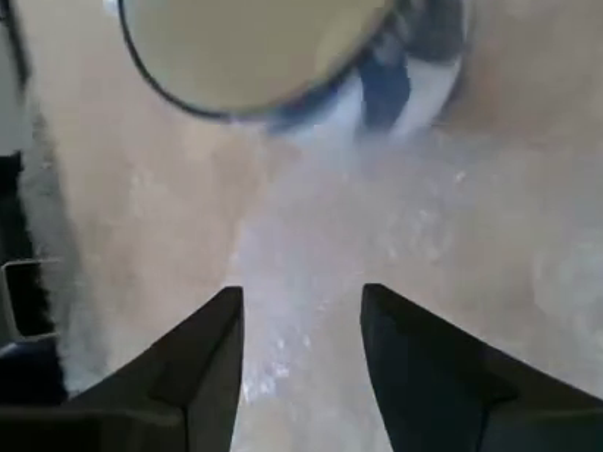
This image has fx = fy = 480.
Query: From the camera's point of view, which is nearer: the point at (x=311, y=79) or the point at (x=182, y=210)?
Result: the point at (x=311, y=79)
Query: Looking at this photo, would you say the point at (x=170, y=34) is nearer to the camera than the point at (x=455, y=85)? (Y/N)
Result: Y
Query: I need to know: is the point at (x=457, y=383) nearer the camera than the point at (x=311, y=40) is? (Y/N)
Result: Y
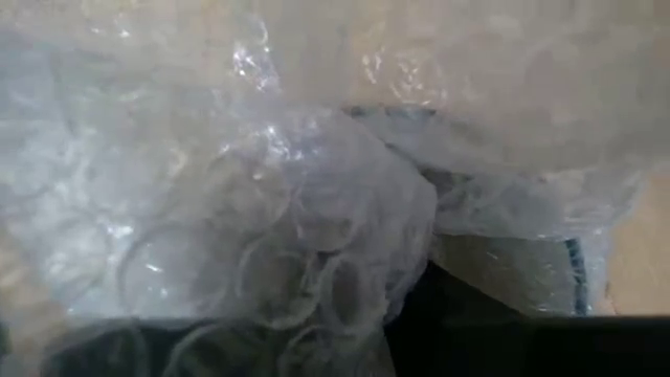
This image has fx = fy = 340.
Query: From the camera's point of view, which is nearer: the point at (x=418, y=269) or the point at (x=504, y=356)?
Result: the point at (x=504, y=356)
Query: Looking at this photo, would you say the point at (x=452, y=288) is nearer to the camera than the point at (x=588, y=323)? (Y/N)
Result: N
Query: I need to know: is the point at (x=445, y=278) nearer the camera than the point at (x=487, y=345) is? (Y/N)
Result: N
